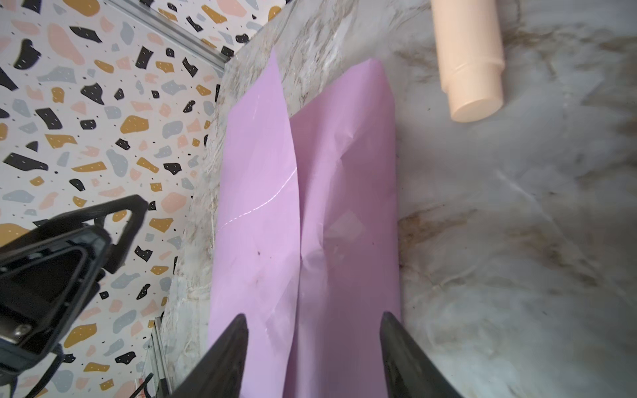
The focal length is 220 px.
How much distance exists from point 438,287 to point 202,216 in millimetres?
498

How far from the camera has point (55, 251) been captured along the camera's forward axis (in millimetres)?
141

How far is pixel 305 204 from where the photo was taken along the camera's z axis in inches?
4.58

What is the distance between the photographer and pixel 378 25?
22.1 cm

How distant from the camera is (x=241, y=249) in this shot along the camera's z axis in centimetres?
15.3

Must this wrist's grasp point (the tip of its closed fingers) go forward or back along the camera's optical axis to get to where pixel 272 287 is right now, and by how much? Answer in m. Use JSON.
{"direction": "forward", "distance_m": 0.026}

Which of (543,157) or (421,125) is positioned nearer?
(543,157)

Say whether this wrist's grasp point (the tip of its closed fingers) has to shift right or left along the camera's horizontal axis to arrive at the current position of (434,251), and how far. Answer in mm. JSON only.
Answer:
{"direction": "right", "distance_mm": 78}

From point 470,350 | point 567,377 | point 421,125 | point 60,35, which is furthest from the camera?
point 60,35

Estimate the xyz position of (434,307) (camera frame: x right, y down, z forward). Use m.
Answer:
(0.074, 0.063, 0.136)

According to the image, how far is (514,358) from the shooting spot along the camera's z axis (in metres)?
0.108

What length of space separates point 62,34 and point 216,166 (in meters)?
0.418

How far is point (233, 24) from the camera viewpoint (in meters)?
0.534

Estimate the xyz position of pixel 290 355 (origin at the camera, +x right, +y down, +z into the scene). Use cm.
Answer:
(-1.0, 6.7, 10.1)

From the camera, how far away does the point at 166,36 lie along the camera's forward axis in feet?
1.937

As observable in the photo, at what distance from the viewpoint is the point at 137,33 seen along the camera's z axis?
1.826ft

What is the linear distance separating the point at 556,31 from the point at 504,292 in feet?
0.440

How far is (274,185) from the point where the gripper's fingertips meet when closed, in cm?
7.1

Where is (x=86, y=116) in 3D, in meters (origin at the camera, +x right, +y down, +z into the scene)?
(-0.529, -0.176, 0.519)

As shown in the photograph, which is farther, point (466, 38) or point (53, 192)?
point (53, 192)

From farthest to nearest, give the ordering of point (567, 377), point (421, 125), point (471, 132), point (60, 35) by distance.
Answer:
point (60, 35)
point (421, 125)
point (471, 132)
point (567, 377)

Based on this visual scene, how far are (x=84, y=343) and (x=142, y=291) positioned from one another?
15.0cm

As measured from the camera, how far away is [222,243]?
6.82 inches

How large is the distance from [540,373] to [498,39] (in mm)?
158

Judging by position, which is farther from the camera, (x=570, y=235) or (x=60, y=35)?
(x=60, y=35)

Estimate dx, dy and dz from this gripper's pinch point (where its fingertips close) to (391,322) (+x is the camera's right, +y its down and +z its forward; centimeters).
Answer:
(3.1, -0.6, -1.0)

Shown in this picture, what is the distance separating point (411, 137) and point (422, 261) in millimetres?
86
